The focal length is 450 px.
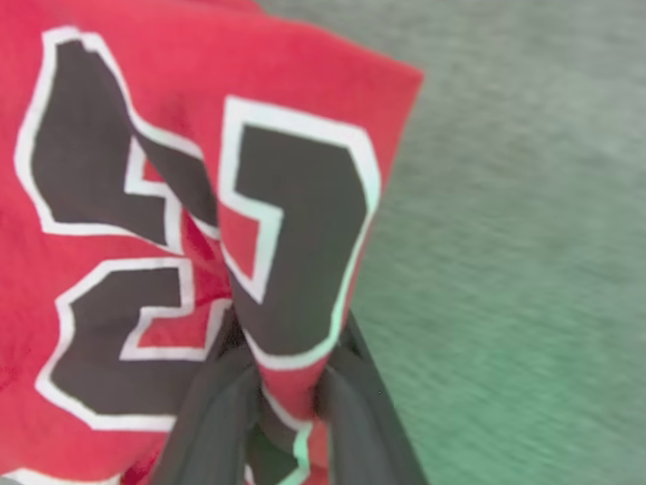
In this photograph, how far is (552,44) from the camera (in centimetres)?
10.3

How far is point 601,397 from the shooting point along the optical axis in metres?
0.113

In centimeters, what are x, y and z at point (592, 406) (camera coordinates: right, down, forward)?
(6.3, 3.9, 11.4)

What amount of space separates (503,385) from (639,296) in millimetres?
37

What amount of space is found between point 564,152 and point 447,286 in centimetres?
4.0

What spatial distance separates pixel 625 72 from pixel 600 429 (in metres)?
0.083

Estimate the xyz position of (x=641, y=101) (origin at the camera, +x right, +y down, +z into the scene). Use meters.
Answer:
(0.071, -0.032, 0.103)

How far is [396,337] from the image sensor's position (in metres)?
0.115

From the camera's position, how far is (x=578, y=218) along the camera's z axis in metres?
0.107

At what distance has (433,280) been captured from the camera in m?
0.112

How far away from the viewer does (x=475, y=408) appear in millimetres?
116

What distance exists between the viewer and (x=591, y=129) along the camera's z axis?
0.105 meters

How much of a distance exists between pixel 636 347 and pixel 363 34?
0.096 metres

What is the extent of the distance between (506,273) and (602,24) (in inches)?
2.37

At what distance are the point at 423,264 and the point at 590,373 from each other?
0.046 meters

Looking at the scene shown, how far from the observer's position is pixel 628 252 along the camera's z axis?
10.8 cm

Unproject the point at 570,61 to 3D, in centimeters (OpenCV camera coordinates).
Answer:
(5.6, -4.1, 10.3)

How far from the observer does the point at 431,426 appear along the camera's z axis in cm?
11.8
